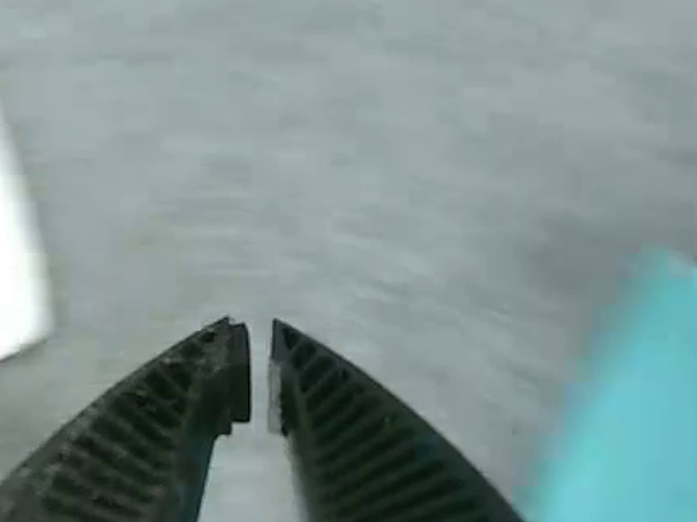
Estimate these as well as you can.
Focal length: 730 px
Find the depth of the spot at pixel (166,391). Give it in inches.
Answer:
4.5 inches, roughly.
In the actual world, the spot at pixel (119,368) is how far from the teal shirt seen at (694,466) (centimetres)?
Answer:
Roughly 18.8 centimetres.
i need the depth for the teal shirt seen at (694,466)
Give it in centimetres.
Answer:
The teal shirt seen at (694,466) sits about 24.2 centimetres away.
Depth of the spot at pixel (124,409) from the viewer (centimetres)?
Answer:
Depth: 10.6 centimetres.
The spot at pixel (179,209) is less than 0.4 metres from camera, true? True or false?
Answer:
true
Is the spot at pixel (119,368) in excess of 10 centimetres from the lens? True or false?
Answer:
true
